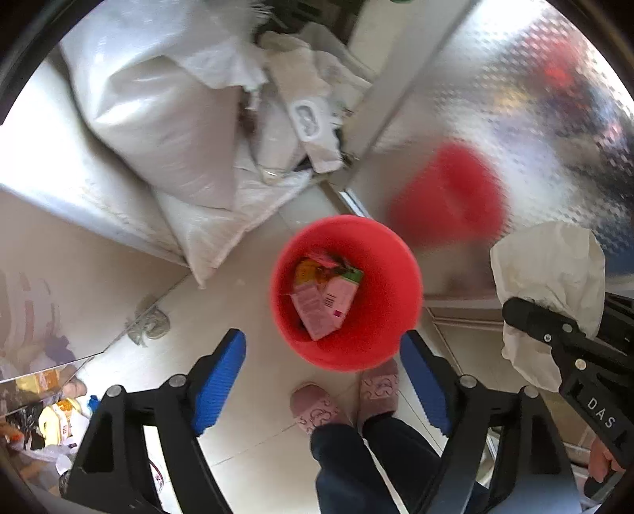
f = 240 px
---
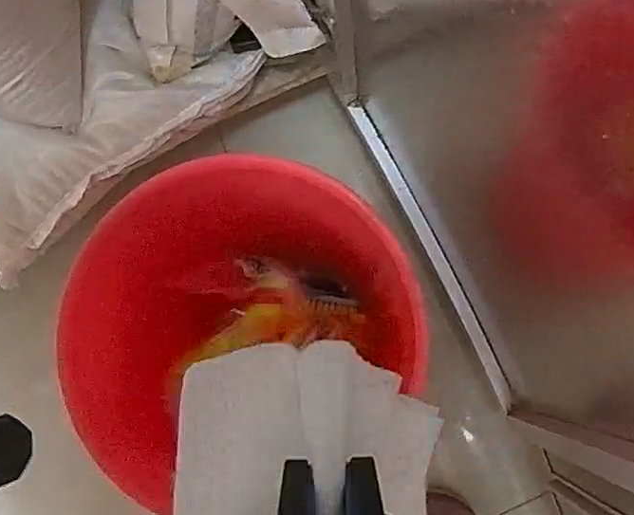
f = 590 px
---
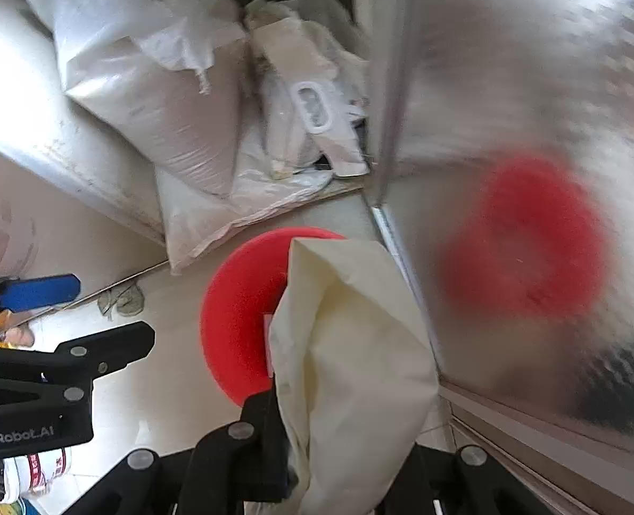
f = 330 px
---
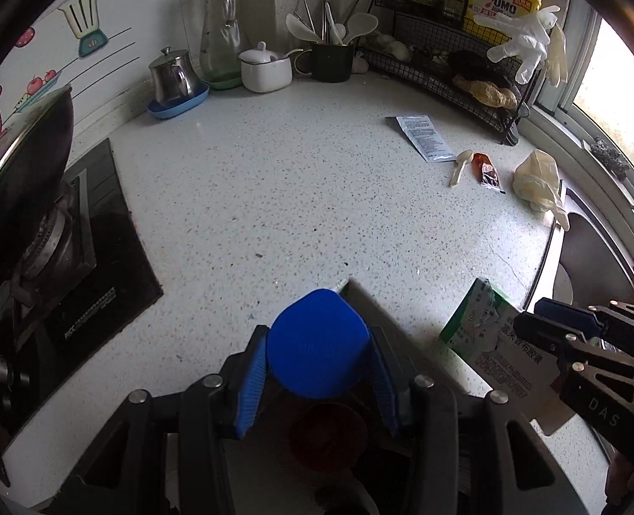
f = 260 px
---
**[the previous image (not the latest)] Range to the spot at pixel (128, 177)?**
40.6 centimetres.

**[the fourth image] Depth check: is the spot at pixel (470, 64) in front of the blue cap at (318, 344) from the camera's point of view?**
Nope.

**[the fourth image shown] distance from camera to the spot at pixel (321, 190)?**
26.5 centimetres.

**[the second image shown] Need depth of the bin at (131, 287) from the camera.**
39.0 centimetres.

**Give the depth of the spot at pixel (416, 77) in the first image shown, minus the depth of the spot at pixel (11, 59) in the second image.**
-18.2 centimetres.

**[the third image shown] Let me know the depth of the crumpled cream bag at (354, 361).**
7.2 centimetres.

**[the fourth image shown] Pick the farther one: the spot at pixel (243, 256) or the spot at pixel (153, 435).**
The spot at pixel (243, 256).

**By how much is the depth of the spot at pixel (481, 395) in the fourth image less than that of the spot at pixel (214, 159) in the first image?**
13.2 centimetres.

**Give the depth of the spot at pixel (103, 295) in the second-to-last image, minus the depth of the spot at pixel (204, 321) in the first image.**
11.5 centimetres.

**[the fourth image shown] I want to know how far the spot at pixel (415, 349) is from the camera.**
18.8 centimetres.

